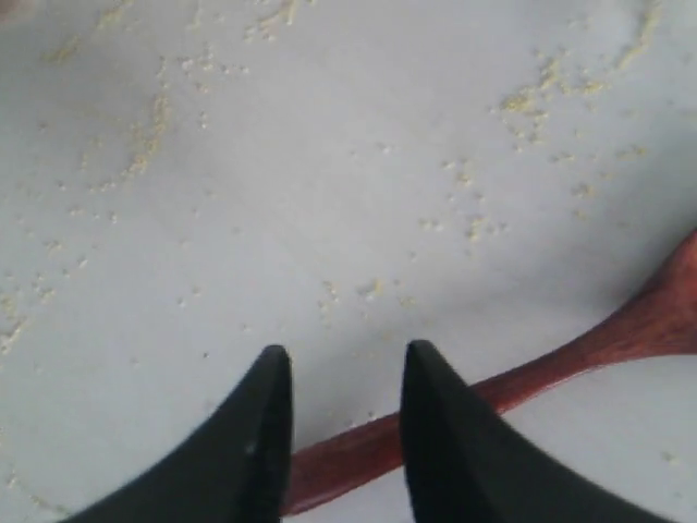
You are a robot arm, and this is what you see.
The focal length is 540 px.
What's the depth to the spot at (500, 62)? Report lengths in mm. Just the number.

175

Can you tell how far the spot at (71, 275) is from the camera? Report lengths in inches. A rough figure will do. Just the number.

7

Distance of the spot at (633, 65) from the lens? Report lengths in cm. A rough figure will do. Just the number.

17

